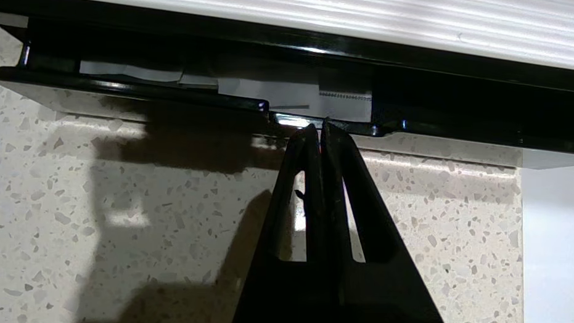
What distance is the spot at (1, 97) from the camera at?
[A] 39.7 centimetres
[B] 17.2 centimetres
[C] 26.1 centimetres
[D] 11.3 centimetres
B
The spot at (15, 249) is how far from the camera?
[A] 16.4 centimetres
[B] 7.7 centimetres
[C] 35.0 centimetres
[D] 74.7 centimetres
A
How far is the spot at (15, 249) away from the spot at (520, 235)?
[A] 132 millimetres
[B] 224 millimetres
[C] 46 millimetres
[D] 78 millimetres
B
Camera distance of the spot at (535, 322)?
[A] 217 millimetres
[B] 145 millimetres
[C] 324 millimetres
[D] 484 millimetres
C
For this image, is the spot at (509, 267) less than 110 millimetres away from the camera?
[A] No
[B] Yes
A
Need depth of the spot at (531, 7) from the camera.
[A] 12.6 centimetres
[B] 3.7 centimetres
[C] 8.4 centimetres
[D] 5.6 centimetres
A
